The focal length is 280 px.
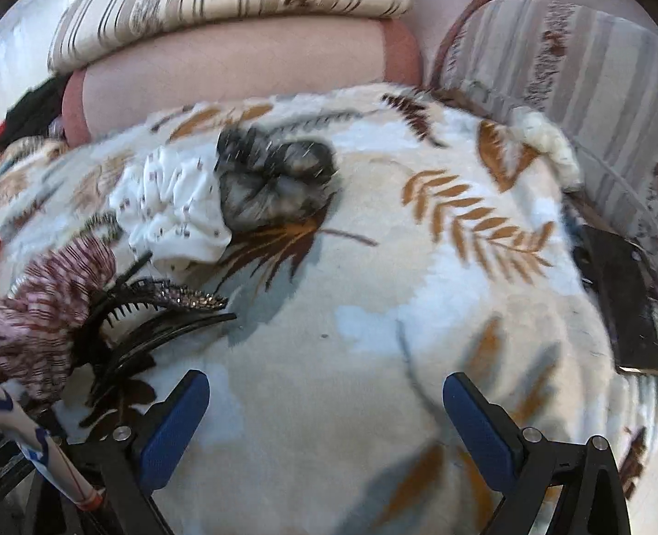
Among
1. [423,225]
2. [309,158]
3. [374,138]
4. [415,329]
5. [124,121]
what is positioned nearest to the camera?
[415,329]

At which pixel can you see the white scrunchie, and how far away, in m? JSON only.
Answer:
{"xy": [179, 217], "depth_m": 0.144}

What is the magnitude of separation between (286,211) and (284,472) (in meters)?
0.156

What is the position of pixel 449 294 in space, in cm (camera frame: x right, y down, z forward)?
(7.3, 1.5, 16.0)

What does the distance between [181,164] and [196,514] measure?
0.186 metres

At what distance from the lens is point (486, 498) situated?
0.261 ft

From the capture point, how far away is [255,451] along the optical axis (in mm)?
99

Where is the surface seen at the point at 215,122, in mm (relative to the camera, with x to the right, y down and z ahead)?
(-151, -199, 326)

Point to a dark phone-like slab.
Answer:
(622, 300)

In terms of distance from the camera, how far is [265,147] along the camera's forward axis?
7.01 inches

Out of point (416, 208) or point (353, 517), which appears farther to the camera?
point (416, 208)

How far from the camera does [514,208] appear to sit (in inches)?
9.42

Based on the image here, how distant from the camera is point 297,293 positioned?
16.0 cm

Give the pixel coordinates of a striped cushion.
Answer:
(585,70)

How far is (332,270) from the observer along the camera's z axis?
0.171 meters

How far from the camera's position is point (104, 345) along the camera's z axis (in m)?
0.110

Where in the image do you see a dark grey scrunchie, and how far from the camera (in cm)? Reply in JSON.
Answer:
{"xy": [276, 176], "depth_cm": 18.1}

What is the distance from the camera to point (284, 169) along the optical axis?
0.179m

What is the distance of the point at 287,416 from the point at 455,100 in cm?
55.6

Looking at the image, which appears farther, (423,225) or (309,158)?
(423,225)

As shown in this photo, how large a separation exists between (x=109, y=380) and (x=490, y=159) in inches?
16.61
